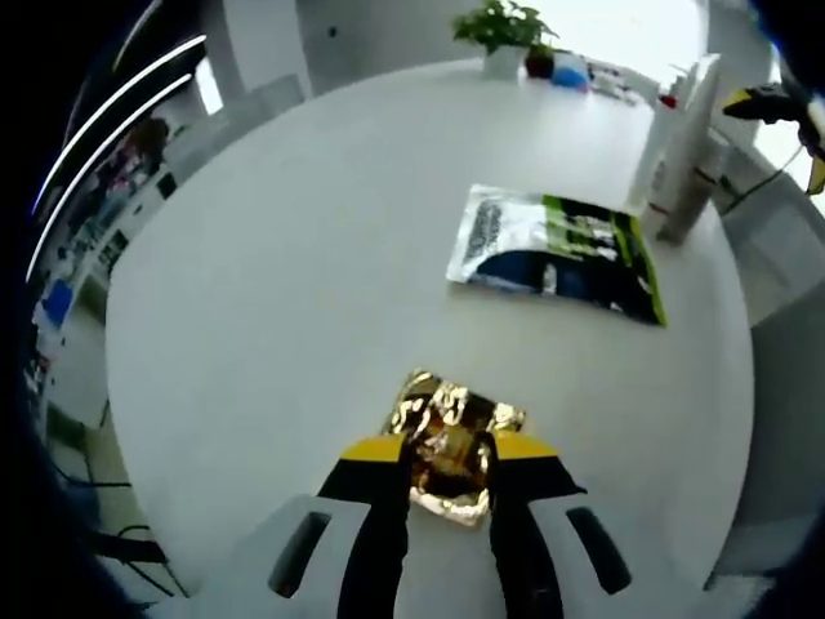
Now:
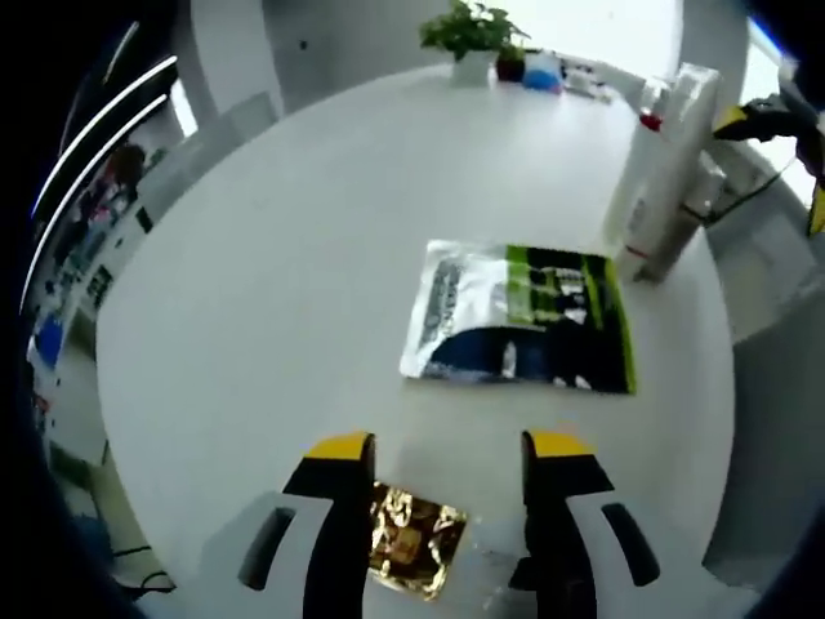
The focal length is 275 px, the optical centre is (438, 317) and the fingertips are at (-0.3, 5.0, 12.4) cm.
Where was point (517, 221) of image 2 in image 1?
[549, 182]
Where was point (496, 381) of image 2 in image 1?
[539, 295]
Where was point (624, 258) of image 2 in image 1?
[648, 217]
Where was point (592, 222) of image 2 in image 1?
[618, 190]
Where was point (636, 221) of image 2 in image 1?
[657, 181]
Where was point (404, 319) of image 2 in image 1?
[449, 239]
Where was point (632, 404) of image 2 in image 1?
[662, 336]
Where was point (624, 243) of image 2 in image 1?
[648, 201]
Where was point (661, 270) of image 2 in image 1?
[681, 232]
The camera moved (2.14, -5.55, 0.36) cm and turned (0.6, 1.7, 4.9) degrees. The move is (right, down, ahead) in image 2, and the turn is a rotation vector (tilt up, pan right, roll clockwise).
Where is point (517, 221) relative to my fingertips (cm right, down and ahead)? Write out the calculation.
Same point in image 1: (549, 182)
Lens distortion: too large to triangulate
Depth ≈ 23.5 cm
Right of the camera ≈ 7.3 cm
Down from the camera ≈ -8.9 cm
Offset = (right, down, depth) - fingertips = (7.3, -8.9, 23.5) - (-0.3, 5.0, 12.4) = (7.6, -13.9, 11.1) cm
Between the fingers? no
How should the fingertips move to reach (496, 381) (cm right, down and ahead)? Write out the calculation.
Same point in image 1: (539, 295)
Lens distortion: small
Corrected for the turn = (539, 295) rotated by (-0.6, -1.7, -4.9) degrees = (528, 290)
Shift in y = 290 - 381 = -91 px
Pixels from centre = 290 - 317 = -27 px
Depth = (focal length × move down - pixels from centre × move ahead) / shift = (275 × (-5.55) - (-27) × 0.36) / (-91) = (-1526.25 - (-9.72)) / (-91) = -1516.53 / (-91) = 16.7 cm
Right of the camera ≈ 3.7 cm
Down from the camera ≈ 4.0 cm
Offset = (right, down, depth) - fingertips = (3.7, 4.0, 16.7) - (-0.3, 5.0, 12.4) = (4.0, -1.0, 4.3) cm
Between the fingers? no
